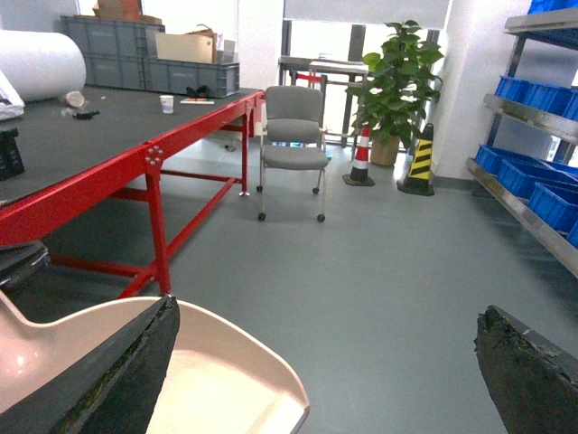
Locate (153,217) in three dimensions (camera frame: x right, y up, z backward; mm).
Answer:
(-609, 40, -1578)

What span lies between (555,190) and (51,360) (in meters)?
2.693

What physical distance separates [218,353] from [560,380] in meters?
0.262

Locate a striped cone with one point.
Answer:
(421, 159)

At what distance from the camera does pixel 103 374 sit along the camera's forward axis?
2.66 inches

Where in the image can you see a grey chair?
[294, 136]

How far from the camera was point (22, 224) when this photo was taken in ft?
2.903

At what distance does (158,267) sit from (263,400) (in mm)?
1569

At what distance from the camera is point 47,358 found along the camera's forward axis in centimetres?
25.5

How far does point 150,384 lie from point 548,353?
0.089 m

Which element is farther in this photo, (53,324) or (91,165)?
(91,165)

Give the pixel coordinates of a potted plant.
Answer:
[398,73]

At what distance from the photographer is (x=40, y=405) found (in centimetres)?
6.1

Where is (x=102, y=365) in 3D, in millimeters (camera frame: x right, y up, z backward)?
(-37, -27, -70)

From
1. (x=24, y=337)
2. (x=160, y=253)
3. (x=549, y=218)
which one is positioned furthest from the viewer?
(x=549, y=218)

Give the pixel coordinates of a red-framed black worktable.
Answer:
[108, 136]

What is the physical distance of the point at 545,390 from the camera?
7.7 centimetres

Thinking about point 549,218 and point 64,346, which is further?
point 549,218

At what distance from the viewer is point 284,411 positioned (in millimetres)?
268

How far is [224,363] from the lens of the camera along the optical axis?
0.295 metres

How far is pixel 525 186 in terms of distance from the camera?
7.843 feet
